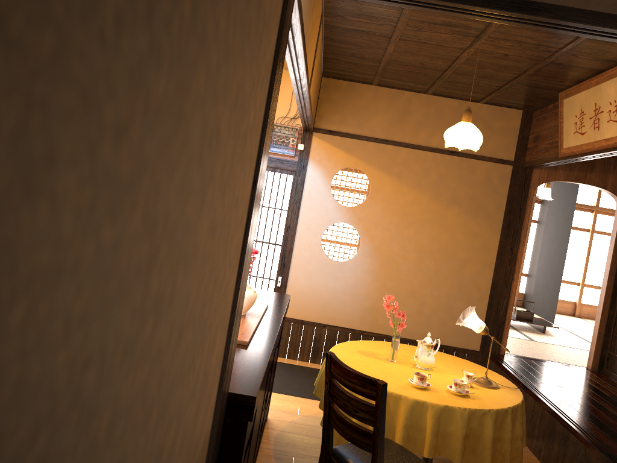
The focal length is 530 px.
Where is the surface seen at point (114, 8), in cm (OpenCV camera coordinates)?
(-19, -20, 52)

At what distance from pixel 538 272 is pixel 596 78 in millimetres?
5980

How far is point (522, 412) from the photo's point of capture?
133 inches

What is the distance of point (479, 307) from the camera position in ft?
18.7

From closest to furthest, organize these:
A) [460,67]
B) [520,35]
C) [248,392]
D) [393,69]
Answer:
[248,392]
[520,35]
[460,67]
[393,69]

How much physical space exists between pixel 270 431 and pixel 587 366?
12.3 ft

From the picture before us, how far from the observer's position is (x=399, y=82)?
5391 millimetres

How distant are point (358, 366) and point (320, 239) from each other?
2.35 metres

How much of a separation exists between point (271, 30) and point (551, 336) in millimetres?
7111

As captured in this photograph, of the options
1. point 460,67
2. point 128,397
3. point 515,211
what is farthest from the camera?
point 515,211

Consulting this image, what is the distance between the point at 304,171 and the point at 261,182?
12.7ft

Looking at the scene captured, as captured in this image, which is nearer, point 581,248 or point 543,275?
point 543,275

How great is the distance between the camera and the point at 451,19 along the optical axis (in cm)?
352

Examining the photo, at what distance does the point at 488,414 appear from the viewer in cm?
309

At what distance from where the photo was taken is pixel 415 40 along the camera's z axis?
4059 millimetres

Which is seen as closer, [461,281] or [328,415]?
[328,415]

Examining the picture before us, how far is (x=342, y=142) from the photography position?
18.7 feet

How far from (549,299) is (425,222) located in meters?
4.39

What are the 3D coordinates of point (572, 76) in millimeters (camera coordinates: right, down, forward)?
(2110, -1115, 4265)

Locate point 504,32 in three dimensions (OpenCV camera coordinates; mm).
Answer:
(1316, -1233, 3584)

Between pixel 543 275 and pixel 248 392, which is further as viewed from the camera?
pixel 543 275

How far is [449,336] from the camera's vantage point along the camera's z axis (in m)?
5.71

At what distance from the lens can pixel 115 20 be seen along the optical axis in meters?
0.53
